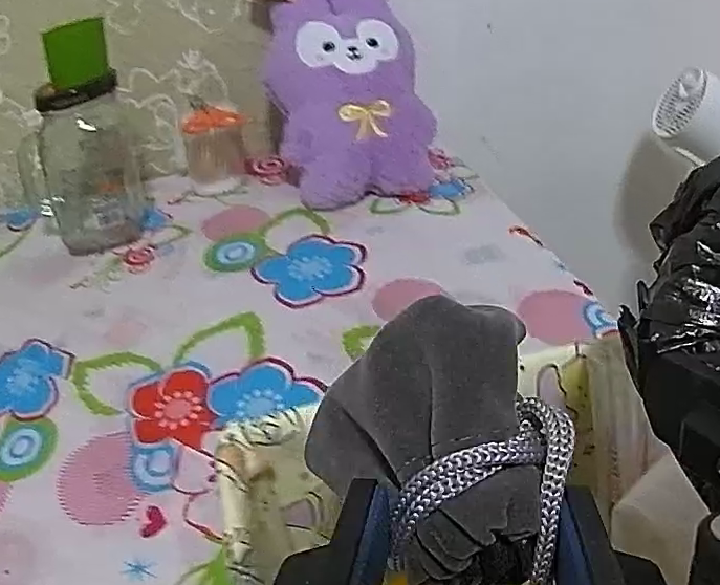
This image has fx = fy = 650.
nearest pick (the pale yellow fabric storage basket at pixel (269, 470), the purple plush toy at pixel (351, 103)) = the pale yellow fabric storage basket
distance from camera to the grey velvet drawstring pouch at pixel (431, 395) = 0.119 m
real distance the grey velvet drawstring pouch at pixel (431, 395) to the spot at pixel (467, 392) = 0.007 m
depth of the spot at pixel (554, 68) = 0.694 m
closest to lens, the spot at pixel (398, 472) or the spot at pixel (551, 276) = the spot at pixel (398, 472)
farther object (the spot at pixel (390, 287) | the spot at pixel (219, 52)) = the spot at pixel (219, 52)
